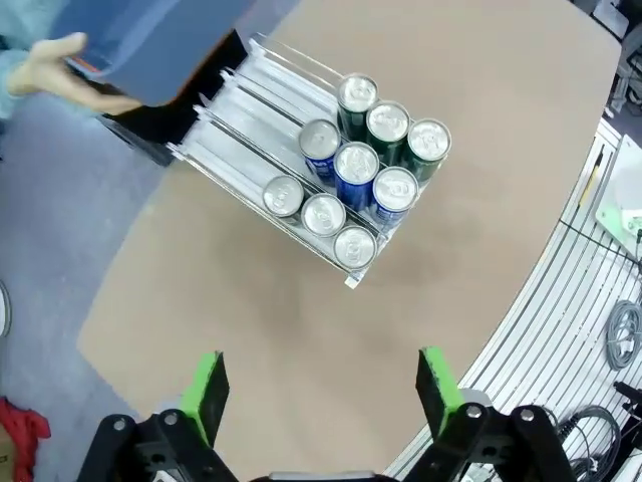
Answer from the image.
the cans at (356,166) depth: 16.0 inches
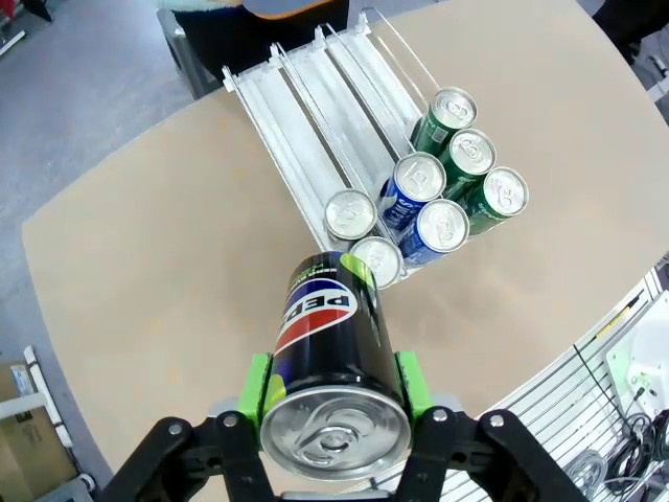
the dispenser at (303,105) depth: 20.2 inches
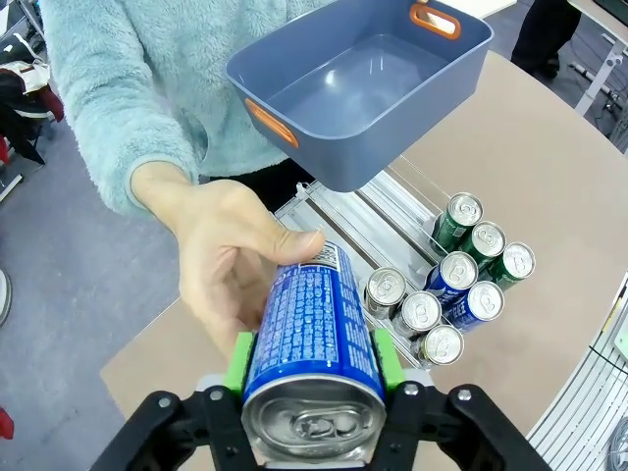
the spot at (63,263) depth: 64.6 inches
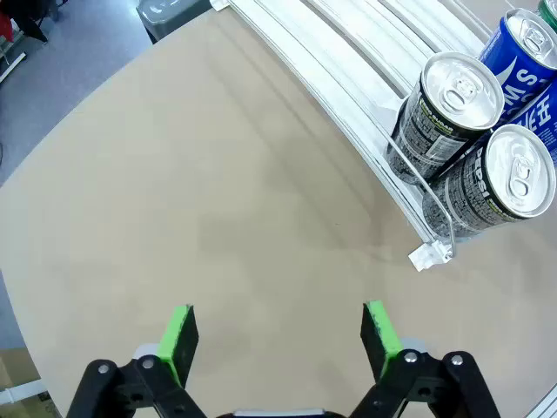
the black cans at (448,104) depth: 5.6 inches
